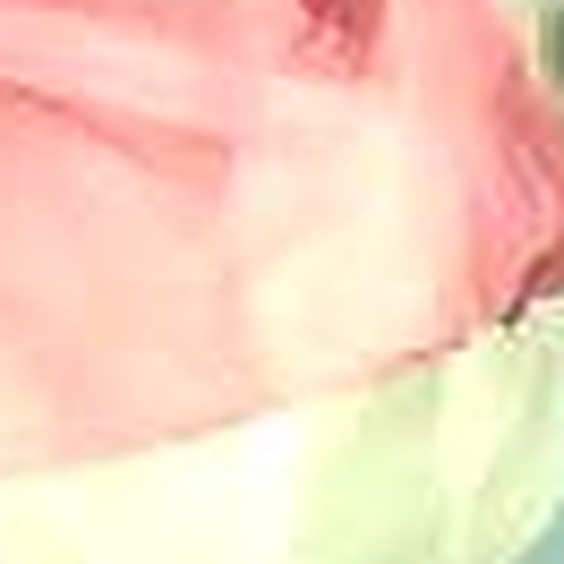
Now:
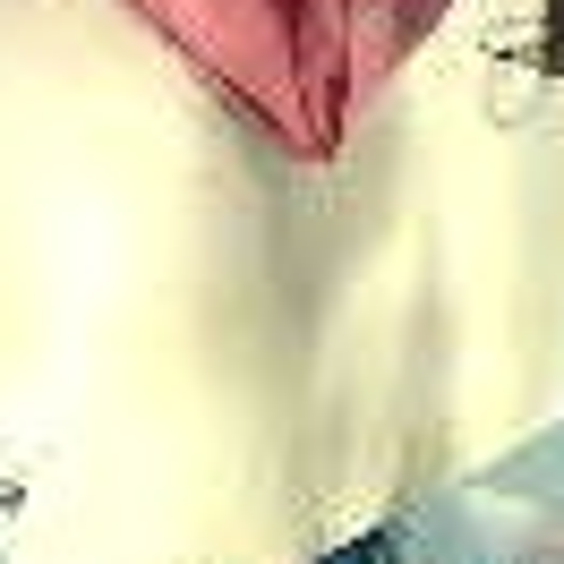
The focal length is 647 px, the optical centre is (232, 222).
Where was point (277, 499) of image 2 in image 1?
out of view
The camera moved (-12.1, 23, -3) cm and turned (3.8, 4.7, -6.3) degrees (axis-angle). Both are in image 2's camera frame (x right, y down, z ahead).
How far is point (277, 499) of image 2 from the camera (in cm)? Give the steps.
Match in image 1: out of view, so can't triangulate
Depth ≈ 35.2 cm
